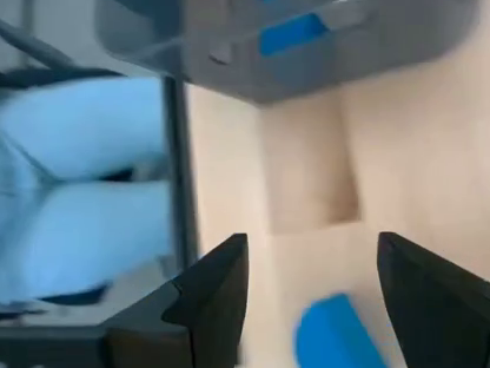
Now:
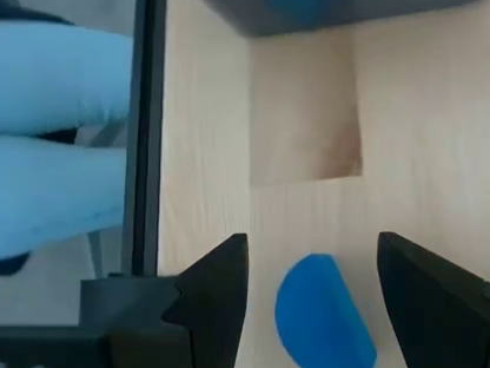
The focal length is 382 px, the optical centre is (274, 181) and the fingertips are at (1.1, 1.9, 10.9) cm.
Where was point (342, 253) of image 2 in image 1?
[353, 288]
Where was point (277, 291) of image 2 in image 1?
[297, 329]
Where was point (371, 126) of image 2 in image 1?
[367, 175]
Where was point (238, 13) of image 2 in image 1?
[243, 95]
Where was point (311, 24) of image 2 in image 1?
[307, 89]
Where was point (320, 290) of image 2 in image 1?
[336, 325]
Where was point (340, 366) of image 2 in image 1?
out of view
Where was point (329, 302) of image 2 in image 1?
[341, 335]
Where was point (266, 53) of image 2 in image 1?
[274, 118]
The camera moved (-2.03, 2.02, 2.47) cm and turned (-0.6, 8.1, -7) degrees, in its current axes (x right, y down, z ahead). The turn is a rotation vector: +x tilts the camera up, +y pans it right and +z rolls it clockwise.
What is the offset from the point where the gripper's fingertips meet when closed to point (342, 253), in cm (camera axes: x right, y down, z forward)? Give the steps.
Same point in image 1: (353, 288)
Lens distortion: small
Corrected for the turn = (353, 288) rotated by (0.6, -8.1, 7) degrees = (285, 287)
Parallax in x = 285 − 342 = -57 px
Pixels from centre = 285 − 274 = 11 px
Depth = (focal length × move right − pixels from centre × move ahead) / parallax = (382 × (-2.03) − 11 × 2.47) / (-57) = (-775.46 − 27.17) / (-57) = -802.63 / (-57) = 14.1 cm
Right of the camera = (x − centre x) × depth / focal length = (342 − 274) × 14.1 / 382 = 2.5 cm
Down from the camera = (y − centre y) × depth / focal length = (253 − 181) × 14.1 / 382 = 2.7 cm
From the fingertips = (right, down, depth) − fingertips = (2.5, 2.7, 14.1) − (1.1, 1.9, 10.9) = (1.4, 0.8, 3.2) cm
Between the fingers? no
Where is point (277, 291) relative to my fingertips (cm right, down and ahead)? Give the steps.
Same point in image 1: (297, 329)
Lens distortion: small
Corrected for the turn = (297, 329) rotated by (0.6, -8.1, 7) degrees = (225, 324)
Parallax in x = 225 − 277 = -52 px
Pixels from centre = 225 − 274 = -49 px
Depth = (focal length × move right − pixels from centre × move ahead) / parallax = (382 × (-2.03) − (-49) × 2.47) / (-52) = (-775.46 − (-121.03)) / (-52) = -654.43 / (-52) = 12.6 cm
Right of the camera = (x − centre x) × depth / focal length = (277 − 274) × 12.6 / 382 = 0.1 cm
Down from the camera = (y − centre y) × depth / focal length = (291 − 181) × 12.6 / 382 = 3.6 cm
From the fingertips = (right, down, depth) − fingertips = (0.1, 3.6, 12.6) − (1.1, 1.9, 10.9) = (-1.0, 1.7, 1.7) cm
Between the fingers? no
